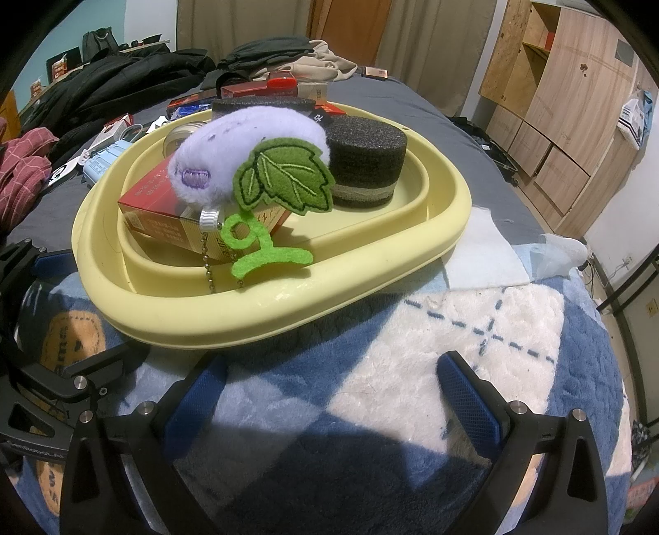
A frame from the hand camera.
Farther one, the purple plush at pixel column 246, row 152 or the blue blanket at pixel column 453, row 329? The blue blanket.
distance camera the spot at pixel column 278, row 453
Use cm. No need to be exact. 8 cm.
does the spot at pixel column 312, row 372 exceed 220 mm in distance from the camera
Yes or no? No.
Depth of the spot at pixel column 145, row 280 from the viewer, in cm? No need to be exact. 9 cm.
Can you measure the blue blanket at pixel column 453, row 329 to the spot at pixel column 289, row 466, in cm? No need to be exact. 10 cm.
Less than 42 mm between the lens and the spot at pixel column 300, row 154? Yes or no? No.
